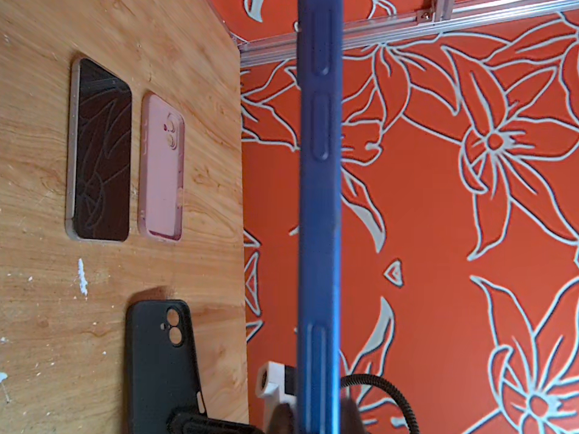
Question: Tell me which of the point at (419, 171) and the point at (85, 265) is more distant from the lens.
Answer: The point at (419, 171)

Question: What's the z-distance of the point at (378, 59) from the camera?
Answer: 79 cm

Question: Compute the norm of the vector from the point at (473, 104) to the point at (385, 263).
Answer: 32 cm

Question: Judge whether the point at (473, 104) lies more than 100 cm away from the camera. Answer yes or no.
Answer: No

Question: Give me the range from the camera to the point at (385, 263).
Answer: 73 cm

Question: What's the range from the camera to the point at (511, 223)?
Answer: 69 cm

